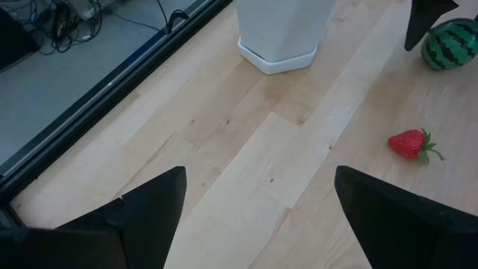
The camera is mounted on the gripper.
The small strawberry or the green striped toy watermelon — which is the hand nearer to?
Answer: The small strawberry is the nearer one.
